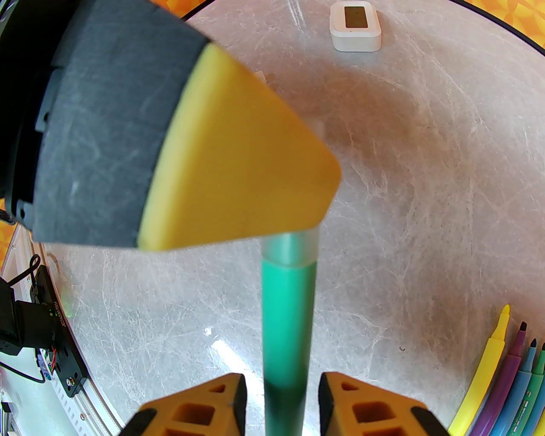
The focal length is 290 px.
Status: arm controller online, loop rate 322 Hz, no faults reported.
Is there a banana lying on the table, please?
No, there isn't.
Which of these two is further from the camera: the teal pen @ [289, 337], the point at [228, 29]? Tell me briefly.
That's the point at [228, 29].
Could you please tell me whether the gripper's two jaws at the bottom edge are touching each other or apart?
The two jaws are apart, with a gap between them.
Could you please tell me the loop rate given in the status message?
322 Hz
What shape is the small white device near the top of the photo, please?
Boxy, with rounded corners
